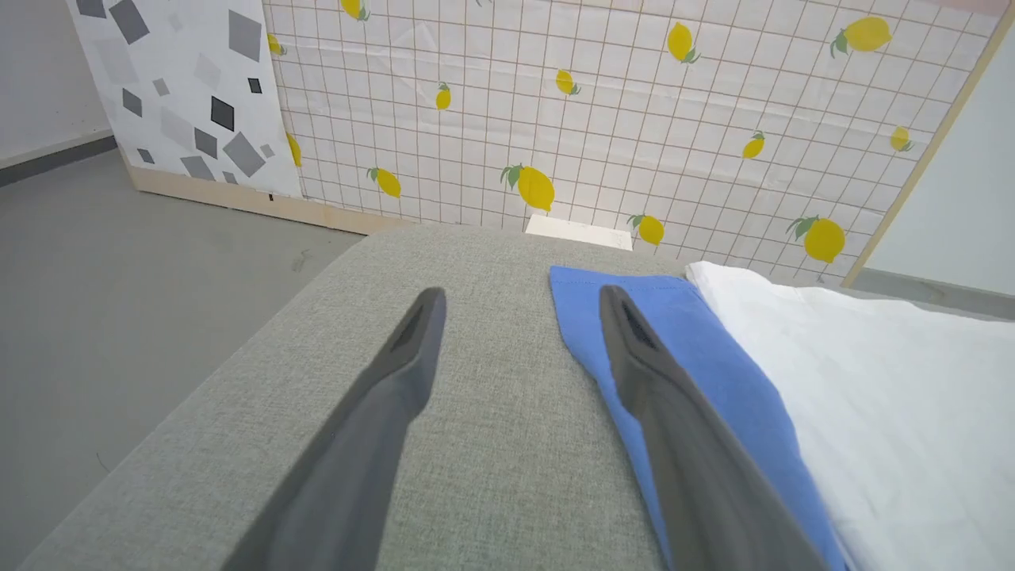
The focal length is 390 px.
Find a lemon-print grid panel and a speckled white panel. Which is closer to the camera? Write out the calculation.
Lemon-print grid panel: pixel (595, 119), depth ≈ 73.9 cm
Speckled white panel: pixel (183, 95), depth ≈ 88.0 cm
Comparison: 73.9 < 88.0
Closer: lemon-print grid panel
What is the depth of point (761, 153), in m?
0.708
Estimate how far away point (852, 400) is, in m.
0.205
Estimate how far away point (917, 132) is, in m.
0.634
